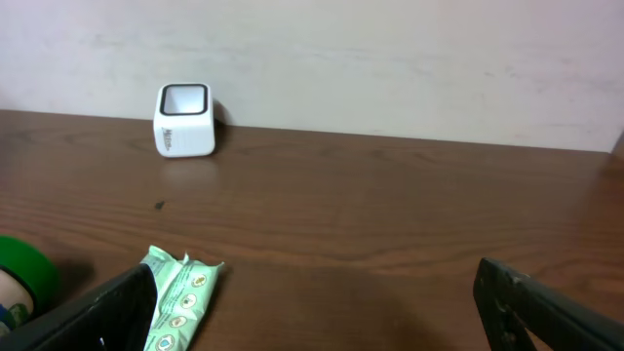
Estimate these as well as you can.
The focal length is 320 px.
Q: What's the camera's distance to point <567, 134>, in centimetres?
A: 58.6 cm.
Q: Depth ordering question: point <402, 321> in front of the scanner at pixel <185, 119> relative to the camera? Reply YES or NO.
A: YES.
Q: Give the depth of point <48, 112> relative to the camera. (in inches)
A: 25.1 in.
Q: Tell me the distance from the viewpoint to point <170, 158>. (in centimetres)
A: 49.7 cm.
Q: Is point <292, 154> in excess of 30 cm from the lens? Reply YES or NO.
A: YES.
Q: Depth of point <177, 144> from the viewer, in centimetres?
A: 48.5 cm.
